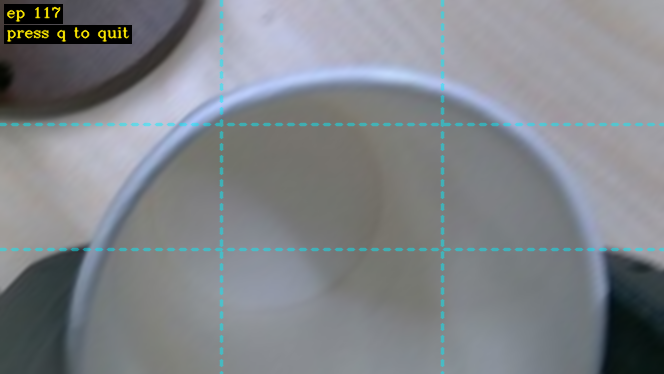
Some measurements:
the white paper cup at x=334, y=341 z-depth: 13.7 cm
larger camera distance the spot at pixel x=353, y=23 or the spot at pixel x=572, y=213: The spot at pixel x=353, y=23
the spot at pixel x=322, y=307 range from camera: 15.0 cm
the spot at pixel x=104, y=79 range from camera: 18.0 cm
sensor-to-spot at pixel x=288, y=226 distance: 14.6 cm
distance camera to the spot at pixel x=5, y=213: 18.2 cm
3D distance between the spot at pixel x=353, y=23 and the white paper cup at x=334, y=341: 10.0 cm
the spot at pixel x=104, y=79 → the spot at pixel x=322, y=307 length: 8.7 cm
